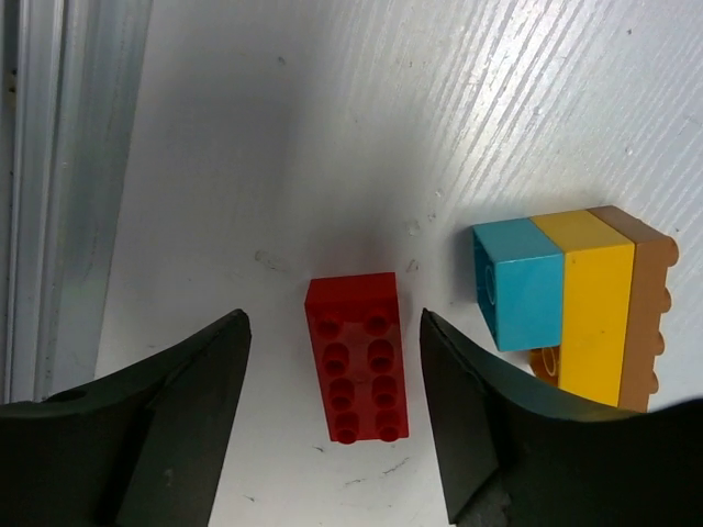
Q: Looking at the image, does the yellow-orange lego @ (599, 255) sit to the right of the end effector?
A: yes
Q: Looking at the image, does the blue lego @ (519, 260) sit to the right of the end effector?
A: yes
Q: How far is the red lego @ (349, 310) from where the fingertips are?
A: 0.4 in
